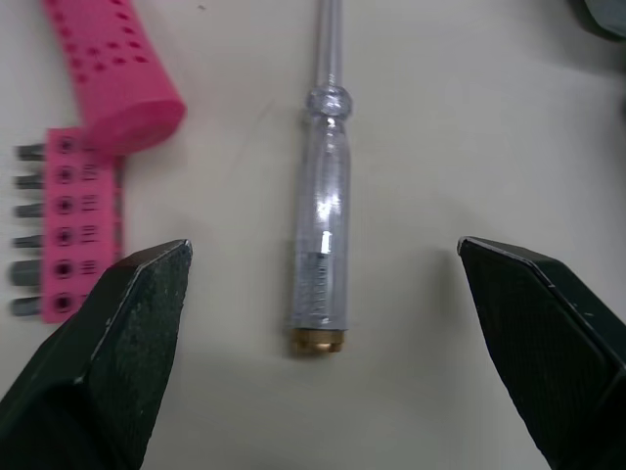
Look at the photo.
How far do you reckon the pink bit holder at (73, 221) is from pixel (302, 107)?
6.8 cm
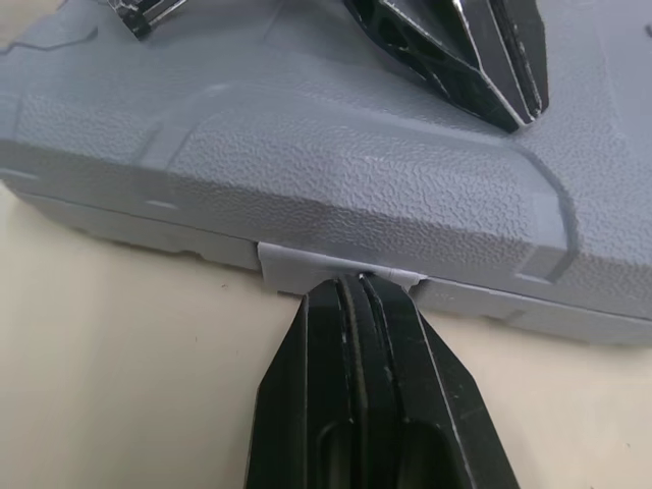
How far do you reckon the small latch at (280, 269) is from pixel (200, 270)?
2.9 cm
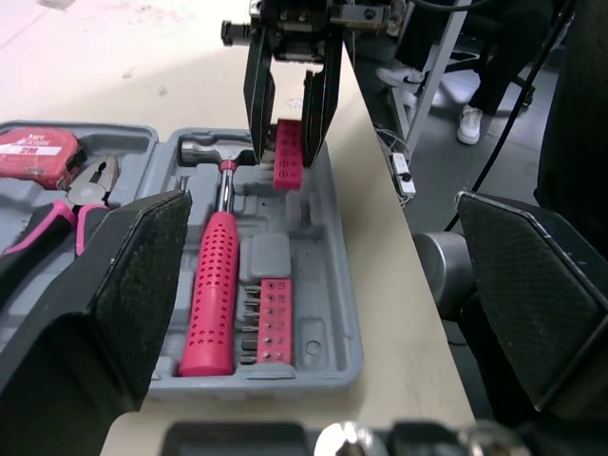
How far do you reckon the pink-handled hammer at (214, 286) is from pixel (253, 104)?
10.5 cm
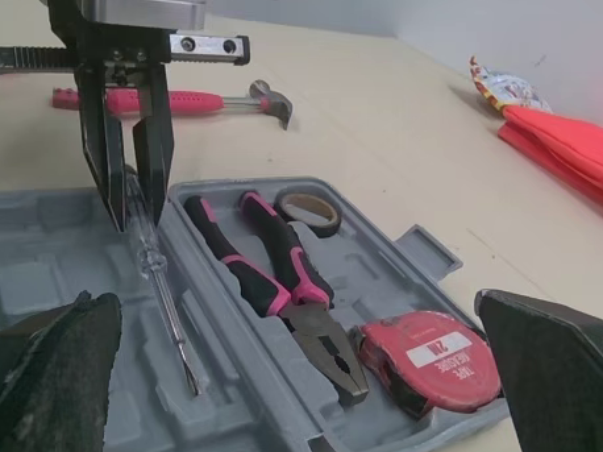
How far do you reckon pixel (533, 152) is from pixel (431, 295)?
38.5 cm
